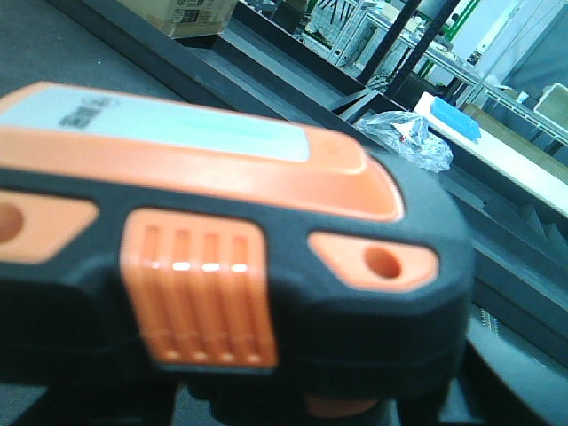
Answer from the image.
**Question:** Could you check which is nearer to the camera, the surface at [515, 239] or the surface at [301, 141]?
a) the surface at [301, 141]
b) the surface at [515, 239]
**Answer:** a

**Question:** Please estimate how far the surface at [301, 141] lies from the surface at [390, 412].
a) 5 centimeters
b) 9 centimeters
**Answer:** a

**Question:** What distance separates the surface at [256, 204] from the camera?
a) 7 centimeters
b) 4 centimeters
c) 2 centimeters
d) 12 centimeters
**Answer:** a

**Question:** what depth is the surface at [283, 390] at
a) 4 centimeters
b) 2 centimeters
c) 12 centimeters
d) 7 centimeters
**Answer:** d

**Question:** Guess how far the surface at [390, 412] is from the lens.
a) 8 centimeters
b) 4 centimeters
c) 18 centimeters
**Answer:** a

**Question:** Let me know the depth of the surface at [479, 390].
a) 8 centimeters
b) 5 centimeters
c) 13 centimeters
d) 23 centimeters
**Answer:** a

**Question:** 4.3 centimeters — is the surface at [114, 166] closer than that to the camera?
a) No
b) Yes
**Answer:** a

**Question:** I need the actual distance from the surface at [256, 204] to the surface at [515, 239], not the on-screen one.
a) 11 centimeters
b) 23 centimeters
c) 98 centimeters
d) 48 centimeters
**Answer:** c

